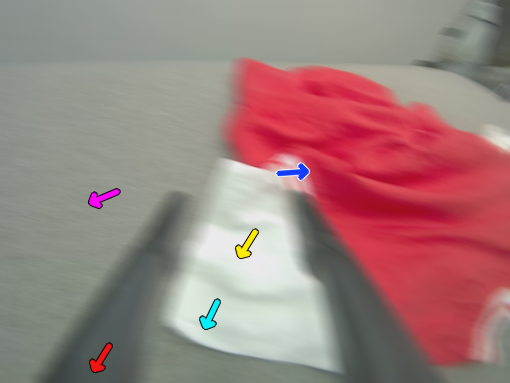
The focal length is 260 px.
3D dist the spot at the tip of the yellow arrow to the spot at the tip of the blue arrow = 7.6 centimetres
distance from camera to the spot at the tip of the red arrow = 4.9 centimetres
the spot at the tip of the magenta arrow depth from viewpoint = 17.7 centimetres
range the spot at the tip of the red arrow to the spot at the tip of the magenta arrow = 15.7 centimetres
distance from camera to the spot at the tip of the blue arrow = 19.5 centimetres
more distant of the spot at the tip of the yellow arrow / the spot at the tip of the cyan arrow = the spot at the tip of the yellow arrow
